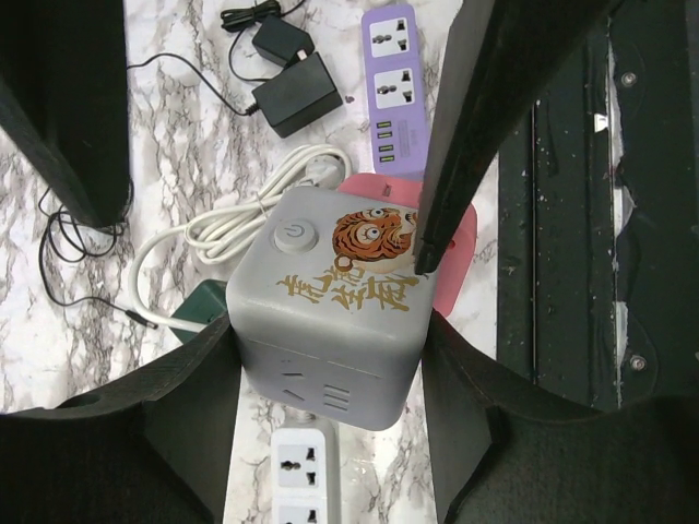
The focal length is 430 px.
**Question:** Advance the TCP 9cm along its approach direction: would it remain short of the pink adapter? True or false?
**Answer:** False.

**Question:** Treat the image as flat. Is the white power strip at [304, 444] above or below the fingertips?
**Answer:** The white power strip at [304, 444] appears below the fingertips in the image.

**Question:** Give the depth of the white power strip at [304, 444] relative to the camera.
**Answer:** Close to 35.7cm.

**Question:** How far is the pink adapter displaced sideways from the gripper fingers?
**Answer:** From here, 2.3cm right.

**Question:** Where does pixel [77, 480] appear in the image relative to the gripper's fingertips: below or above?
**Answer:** Pixel [77, 480] appears below the gripper's fingertips in the image.

